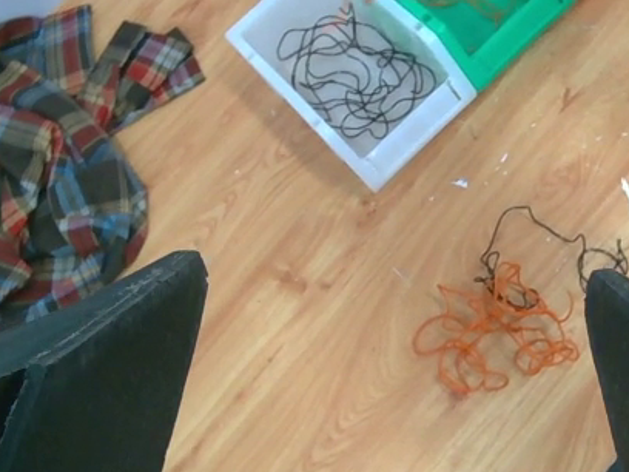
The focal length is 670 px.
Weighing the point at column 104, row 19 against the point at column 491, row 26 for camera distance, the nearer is the point at column 491, row 26.
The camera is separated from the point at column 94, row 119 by 26.5 in.
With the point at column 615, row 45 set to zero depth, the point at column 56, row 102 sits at 5.5 in.
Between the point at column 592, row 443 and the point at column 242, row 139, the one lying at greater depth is the point at column 242, row 139.
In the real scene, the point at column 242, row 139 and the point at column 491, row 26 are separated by 9.9 in, point to point.
